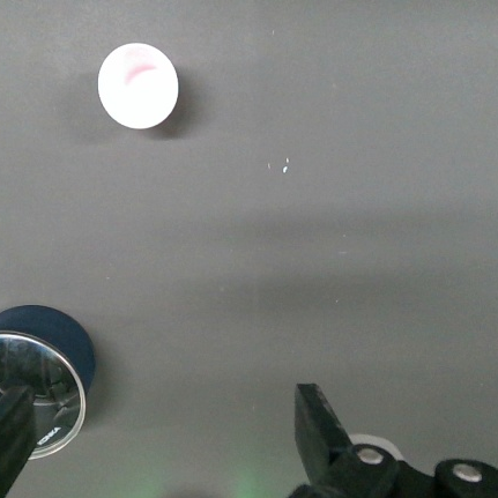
Q1. The dark blue pot @ (58,339), left or right of the fingertips, and how much? Reply in plain English.
A1. Maybe 15.3 cm left.

Q2. Would a 83 cm advance of the TCP along its approach vector fall short of the dark blue pot @ (58,339)? Return a boolean.
A2. False

